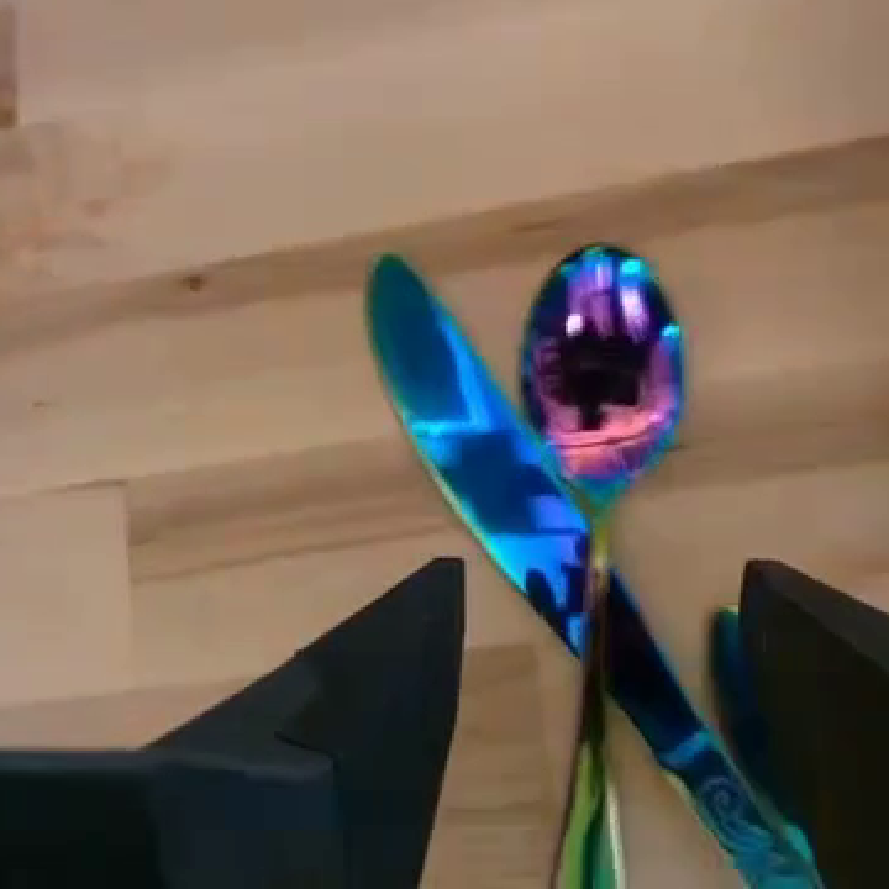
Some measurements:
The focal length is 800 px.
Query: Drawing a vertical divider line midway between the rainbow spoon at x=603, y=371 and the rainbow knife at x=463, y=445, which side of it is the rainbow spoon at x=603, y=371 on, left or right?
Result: right
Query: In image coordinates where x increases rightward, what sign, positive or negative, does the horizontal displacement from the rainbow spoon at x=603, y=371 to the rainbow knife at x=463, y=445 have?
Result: negative
